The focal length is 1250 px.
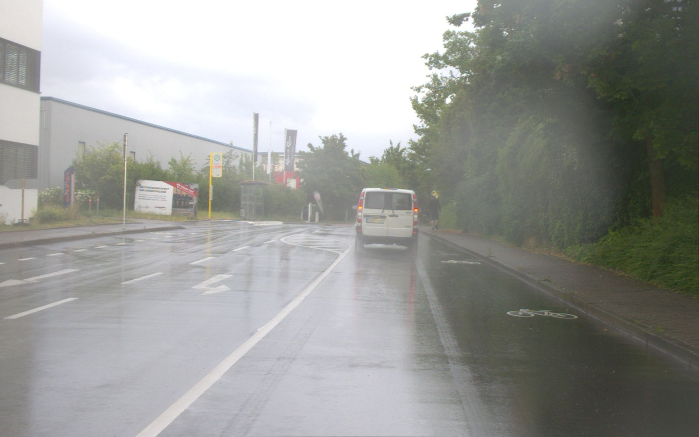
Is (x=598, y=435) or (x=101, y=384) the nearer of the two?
(x=598, y=435)

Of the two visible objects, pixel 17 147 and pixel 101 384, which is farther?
pixel 17 147

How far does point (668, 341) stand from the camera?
14.1 metres

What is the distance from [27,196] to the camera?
47332 mm

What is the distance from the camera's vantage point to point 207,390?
10.1 metres

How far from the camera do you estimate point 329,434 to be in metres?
8.29

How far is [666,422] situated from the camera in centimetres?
910

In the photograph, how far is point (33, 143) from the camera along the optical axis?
157ft

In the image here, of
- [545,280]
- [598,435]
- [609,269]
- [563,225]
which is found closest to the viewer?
[598,435]

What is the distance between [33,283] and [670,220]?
12.7m

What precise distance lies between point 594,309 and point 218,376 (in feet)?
31.0

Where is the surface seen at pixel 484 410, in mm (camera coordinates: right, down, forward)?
(1039, 1478, 9465)

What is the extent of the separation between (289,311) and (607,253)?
1354 centimetres

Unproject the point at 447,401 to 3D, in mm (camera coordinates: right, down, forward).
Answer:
(786, 1448, 9725)

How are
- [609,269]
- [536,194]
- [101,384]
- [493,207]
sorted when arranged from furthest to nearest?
[493,207] > [536,194] > [609,269] > [101,384]

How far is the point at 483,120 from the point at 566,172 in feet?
65.1

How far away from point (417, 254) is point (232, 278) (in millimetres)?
12634

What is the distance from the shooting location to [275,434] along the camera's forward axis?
8247 mm

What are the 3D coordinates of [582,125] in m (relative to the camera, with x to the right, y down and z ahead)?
(4.96, -1.85, 26.28)

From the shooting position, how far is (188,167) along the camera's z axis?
255 feet

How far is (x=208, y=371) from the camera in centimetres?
1084

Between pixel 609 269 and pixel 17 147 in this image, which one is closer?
pixel 609 269

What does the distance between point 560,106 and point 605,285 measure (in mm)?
5109
